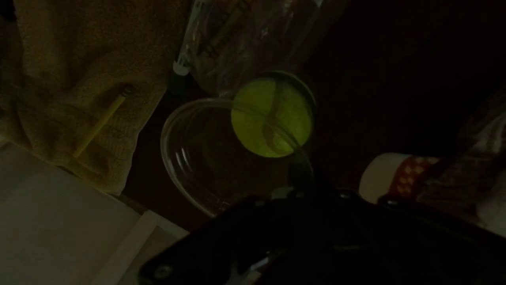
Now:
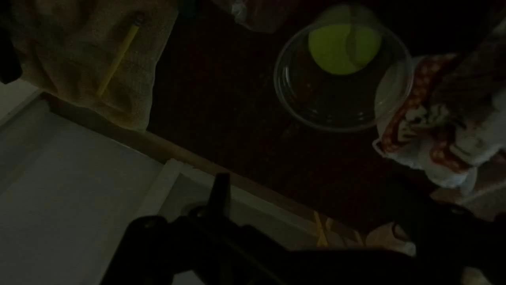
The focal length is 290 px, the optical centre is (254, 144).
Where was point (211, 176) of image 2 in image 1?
[190, 231]
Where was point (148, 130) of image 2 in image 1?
[123, 193]
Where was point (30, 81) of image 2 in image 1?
[5, 136]
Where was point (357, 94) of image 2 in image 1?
[341, 179]
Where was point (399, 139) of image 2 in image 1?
hidden
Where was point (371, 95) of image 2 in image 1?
[355, 183]
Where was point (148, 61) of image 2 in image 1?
[131, 128]
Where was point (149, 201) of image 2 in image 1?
[119, 255]
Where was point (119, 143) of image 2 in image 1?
[97, 190]
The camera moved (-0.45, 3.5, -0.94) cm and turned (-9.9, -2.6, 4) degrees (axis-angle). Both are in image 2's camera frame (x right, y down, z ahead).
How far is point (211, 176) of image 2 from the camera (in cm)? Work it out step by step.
Match in image 1: (190, 231)
Lens distortion: small
Corrected for the turn = (190, 231) rotated by (9.9, 2.6, -4) degrees = (210, 182)
Shift in y = 182 - 176 = 6 px, too small to triangulate
Depth by eye: about 194.0 cm
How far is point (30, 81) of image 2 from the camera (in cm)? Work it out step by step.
Match in image 1: (5, 136)
Lens distortion: small
Corrected for the turn = (5, 136) rotated by (9.9, 2.6, -4) degrees = (22, 103)
Shift in y = 103 - 81 = 22 px
Pixels from centre = 103 - 144 = -41 px
Depth = (focal length * move down - pixels from centre * move ahead) / shift = (290 * 3.5 - (-41) * (-0.94)) / 22 = (1015 - 38.54) / 22 = 976.46 / 22 = 44.4 cm
